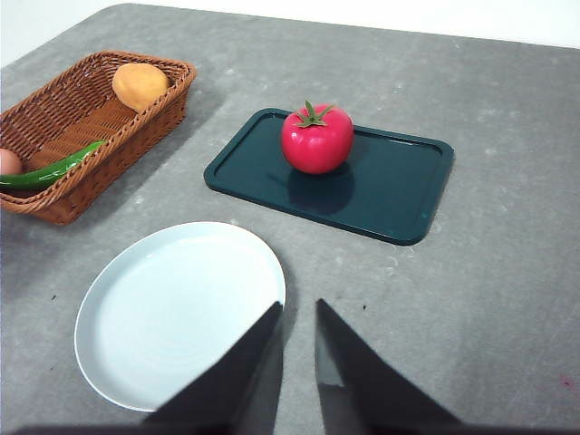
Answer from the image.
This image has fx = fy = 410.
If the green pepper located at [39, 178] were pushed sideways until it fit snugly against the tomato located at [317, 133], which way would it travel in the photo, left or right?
Right.
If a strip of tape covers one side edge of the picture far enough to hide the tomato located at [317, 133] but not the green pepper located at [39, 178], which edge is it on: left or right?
Right.
